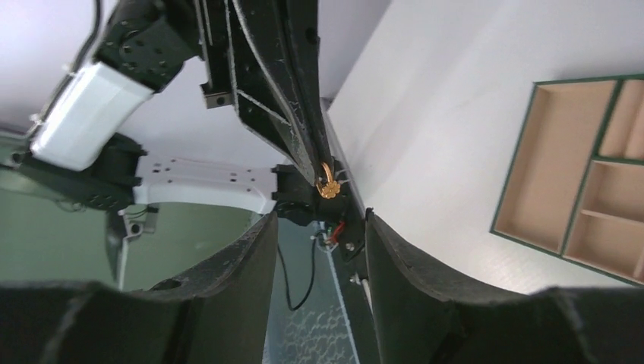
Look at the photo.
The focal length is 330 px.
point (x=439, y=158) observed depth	43.6 cm
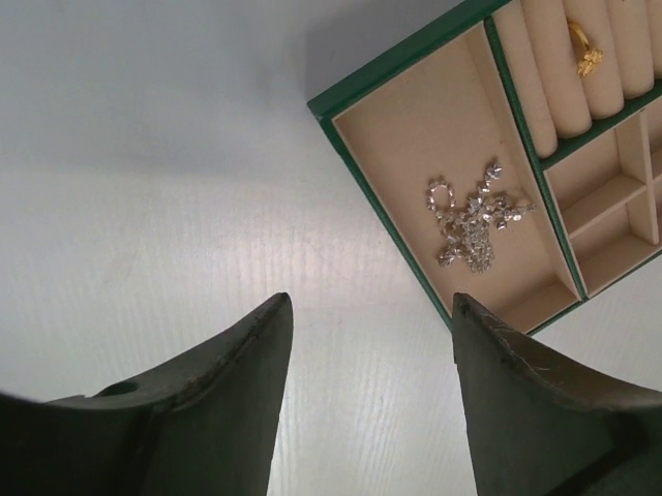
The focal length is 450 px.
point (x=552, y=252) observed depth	20.9 cm
